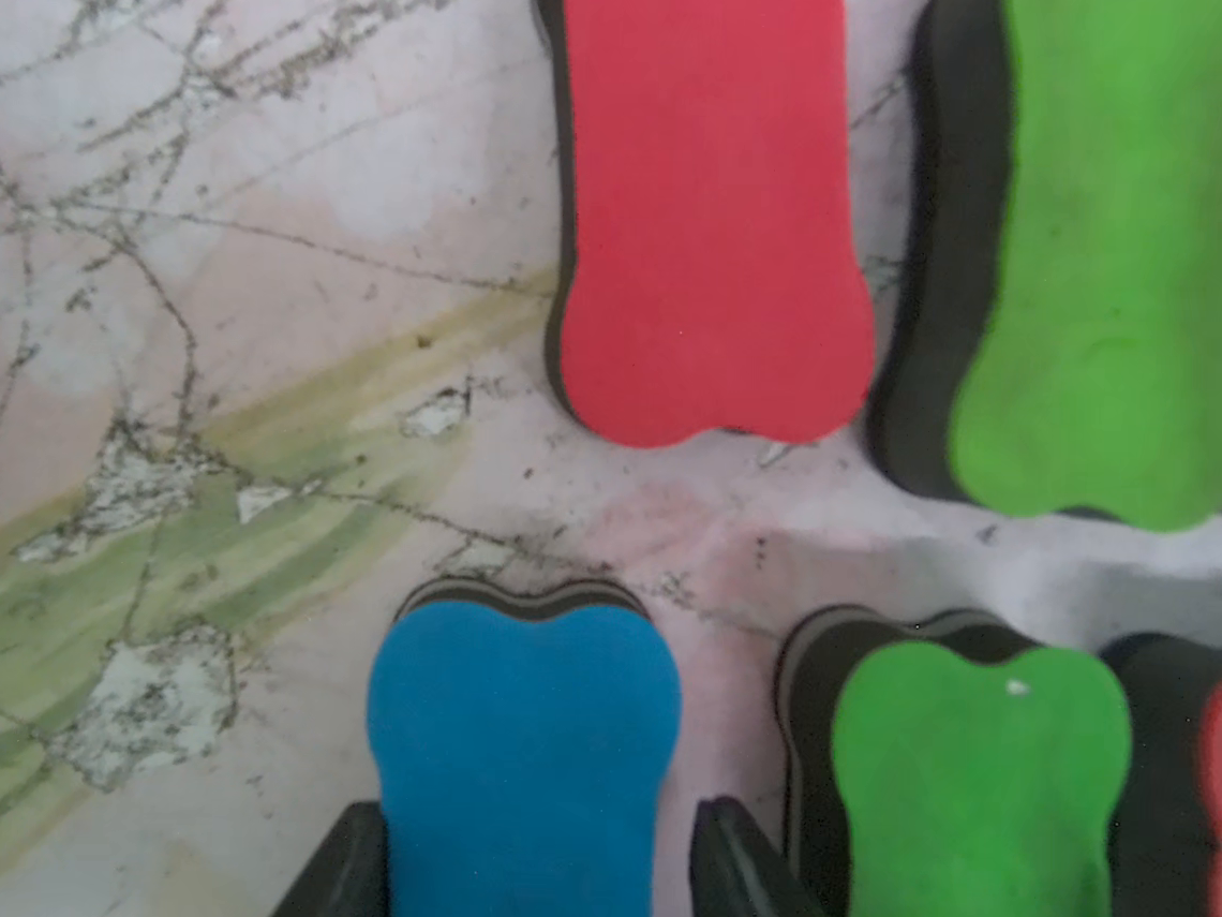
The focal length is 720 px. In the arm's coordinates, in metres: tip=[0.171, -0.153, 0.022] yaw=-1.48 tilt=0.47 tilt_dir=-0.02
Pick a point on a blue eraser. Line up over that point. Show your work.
Blue eraser: pixel (519, 811)
Spot straight below the gripper: (542, 842)
Offset right in the picture: about -0.003 m
Offset up in the picture: about 0.007 m
Picture right, in the arm's axes = (cos(yaw), sin(yaw)) = (cos(-1.48), sin(-1.48)) = (0.091, -0.996)
Picture up, in the arm's axes = (-sin(yaw), cos(yaw)) = (0.996, 0.091)
Move = offset right * picture right + offset up * picture up = -0.003 * (0.091, -0.996) + 0.007 * (0.996, 0.091) = (0.007, 0.004) m
Target = tip + move = (0.171, -0.153) + (0.007, 0.004) = (0.178, -0.149) m
Distance to move = sqrt(0.007^2 + 0.004^2) = 0.008 m
Lined up before the move (within 0.02 m)? 0.008 < 0.02, so yes
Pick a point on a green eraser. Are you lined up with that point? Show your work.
Green eraser: pixel (974, 811)
Spot straight below the gripper: (542, 842)
Offset right in the picture: about 0.054 m
Offset up in the picture: about 0.006 m
Picture right, in the arm's axes = (cos(yaw), sin(yaw)) = (cos(-1.48), sin(-1.48)) = (0.091, -0.996)
Picture up, in the arm's axes = (-sin(yaw), cos(yaw)) = (0.996, 0.091)
Move = offset right * picture right + offset up * picture up = 0.054 * (0.091, -0.996) + 0.006 * (0.996, 0.091) = (0.011, -0.053) m
Target = tip + move = (0.171, -0.153) + (0.011, -0.053) = (0.182, -0.206) m
Distance to move = sqrt(0.011^2 + (-0.053)^2) = 0.054 m
Lined up (within 0.02 m)? 0.054 >= 0.02, so no
